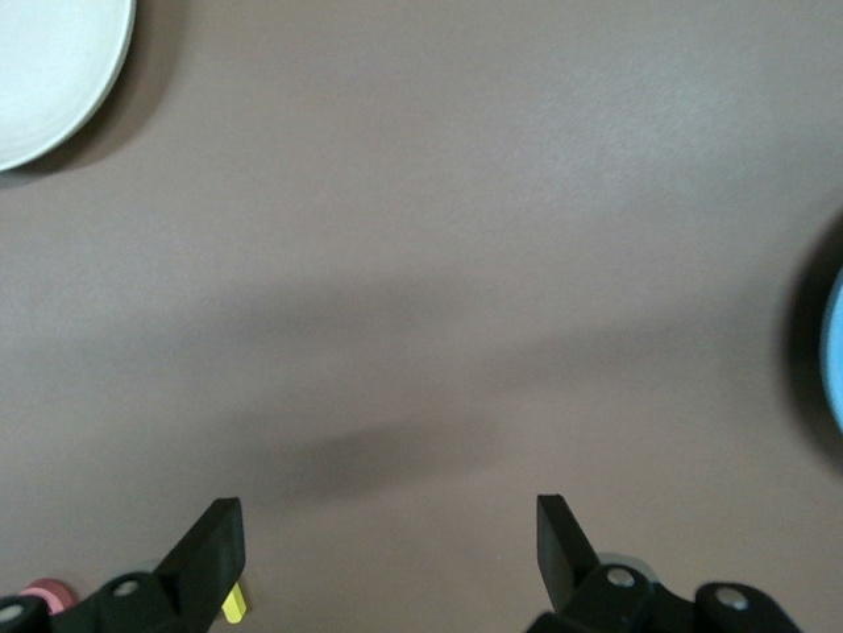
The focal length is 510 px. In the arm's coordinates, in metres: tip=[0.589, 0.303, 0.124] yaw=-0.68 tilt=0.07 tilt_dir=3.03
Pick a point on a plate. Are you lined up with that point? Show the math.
Plate: pixel (62, 52)
Where the gripper would land: (416, 389)
Offset right in the image ≈ -0.181 m
Offset up in the image ≈ 0.183 m
Image right, in the arm's axes = (cos(yaw), sin(yaw)) = (cos(-0.68), sin(-0.68)) = (0.778, -0.629)
Image up, in the arm's axes = (-sin(yaw), cos(yaw)) = (0.629, 0.778)
Move = offset right * image right + offset up * image up = -0.181 * (0.778, -0.629) + 0.183 * (0.629, 0.778) = (-0.026, 0.256) m
Target = tip + move = (0.589, 0.303) + (-0.026, 0.256) = (0.563, 0.559) m
Length of the move = sqrt((-0.026)^2 + 0.256^2) = 0.257 m
Lined up (within 0.02 m)? 0.257 >= 0.02, so no
